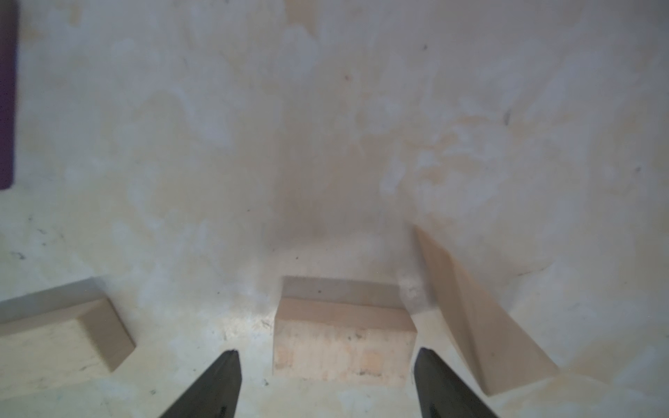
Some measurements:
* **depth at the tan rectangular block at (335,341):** 3.8 inches.
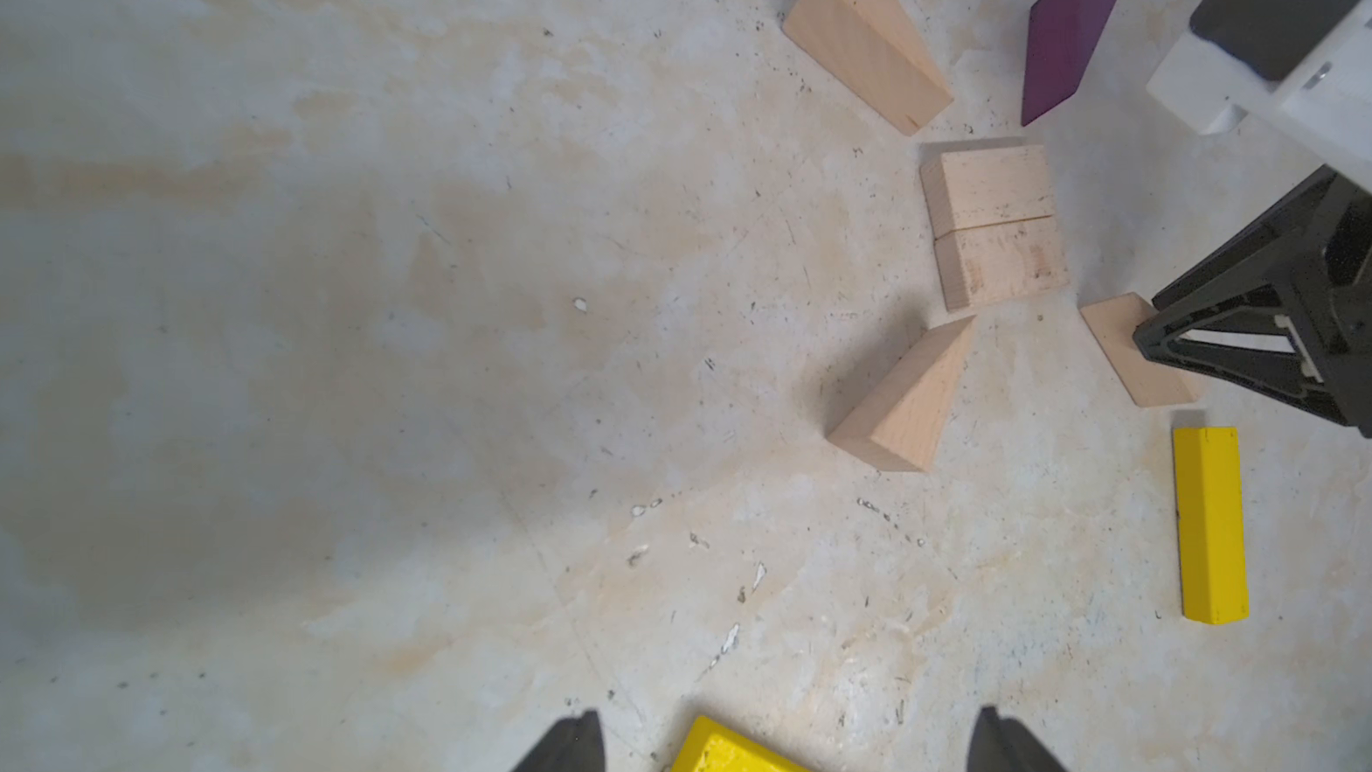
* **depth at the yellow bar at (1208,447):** 11.3 inches.
